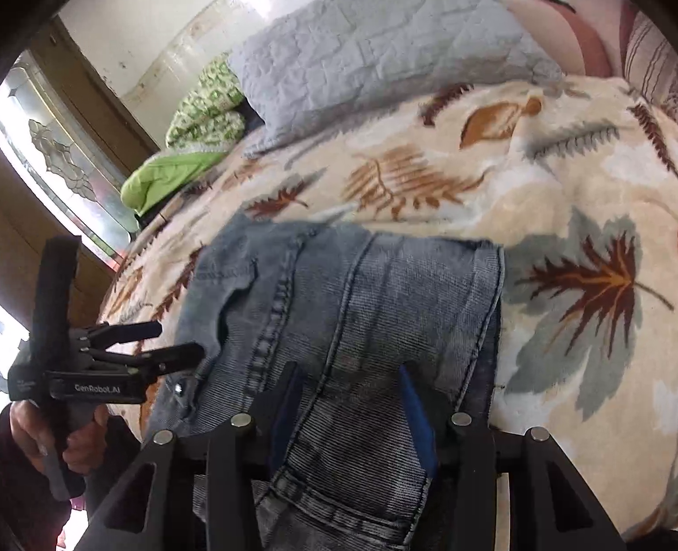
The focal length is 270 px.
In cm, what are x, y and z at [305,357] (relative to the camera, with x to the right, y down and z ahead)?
(-1.8, 4.3, 13.8)

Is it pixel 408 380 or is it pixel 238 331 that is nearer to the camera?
pixel 408 380

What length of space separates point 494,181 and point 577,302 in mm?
127

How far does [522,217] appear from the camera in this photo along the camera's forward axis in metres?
0.16

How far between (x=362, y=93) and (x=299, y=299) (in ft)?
1.39

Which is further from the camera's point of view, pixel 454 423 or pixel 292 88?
pixel 292 88

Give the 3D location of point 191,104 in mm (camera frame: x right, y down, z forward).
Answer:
(-404, -475, 558)

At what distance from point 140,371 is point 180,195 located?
585 mm

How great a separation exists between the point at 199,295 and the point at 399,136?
32.2 centimetres

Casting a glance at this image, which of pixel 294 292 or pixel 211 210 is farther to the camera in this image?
pixel 211 210

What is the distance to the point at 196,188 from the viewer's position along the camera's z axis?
548 millimetres

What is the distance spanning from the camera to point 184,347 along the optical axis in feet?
0.57

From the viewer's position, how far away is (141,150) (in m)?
0.96

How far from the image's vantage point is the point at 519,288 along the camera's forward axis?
150 mm

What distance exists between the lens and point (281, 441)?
0.240ft

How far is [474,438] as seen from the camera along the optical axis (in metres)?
0.06

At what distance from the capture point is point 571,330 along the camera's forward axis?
124mm
